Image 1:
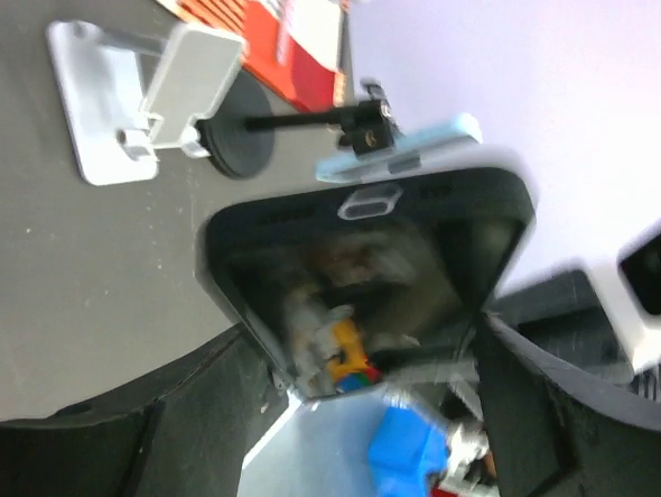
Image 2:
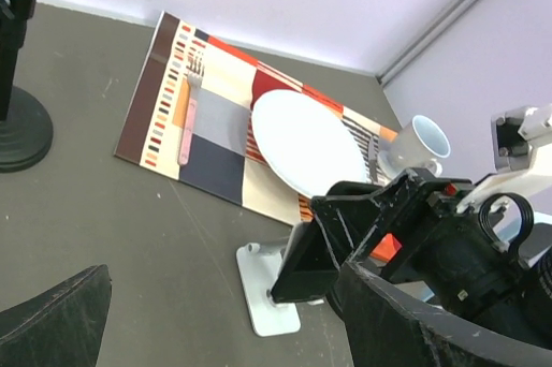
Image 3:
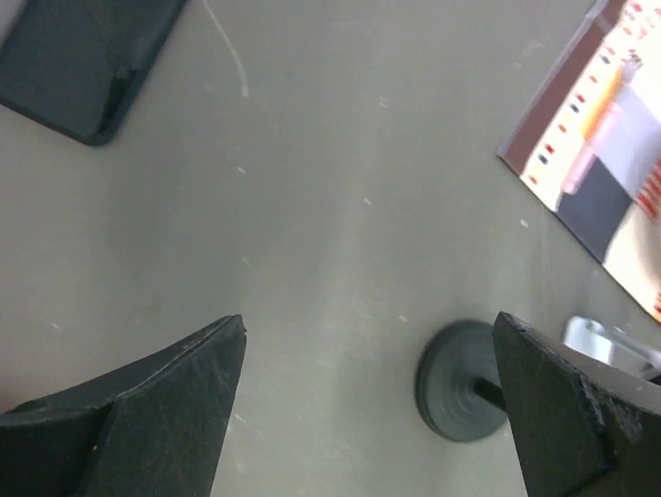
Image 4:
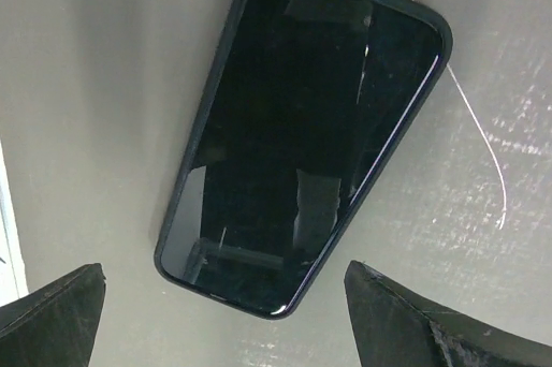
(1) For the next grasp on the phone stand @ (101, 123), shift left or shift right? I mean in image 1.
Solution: left
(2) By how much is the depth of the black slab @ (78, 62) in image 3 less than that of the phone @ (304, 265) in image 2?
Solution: 13.8cm
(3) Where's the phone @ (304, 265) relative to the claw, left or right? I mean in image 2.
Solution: right
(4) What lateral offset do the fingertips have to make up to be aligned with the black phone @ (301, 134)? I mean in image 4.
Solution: right: 3.0cm
